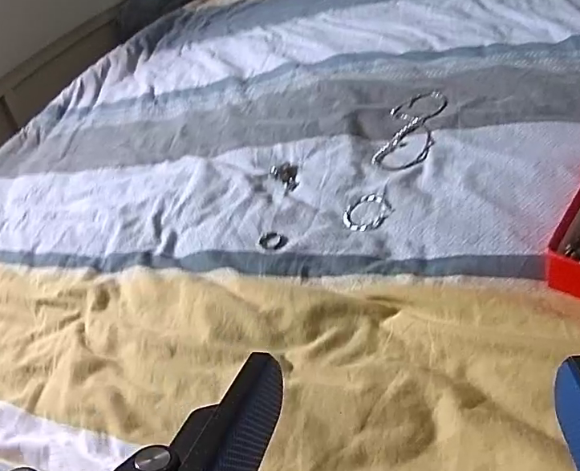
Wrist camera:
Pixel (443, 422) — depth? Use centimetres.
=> roughly 26.1 centimeters
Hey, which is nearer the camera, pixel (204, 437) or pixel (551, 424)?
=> pixel (204, 437)
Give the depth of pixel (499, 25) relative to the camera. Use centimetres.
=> roughly 70.6 centimeters
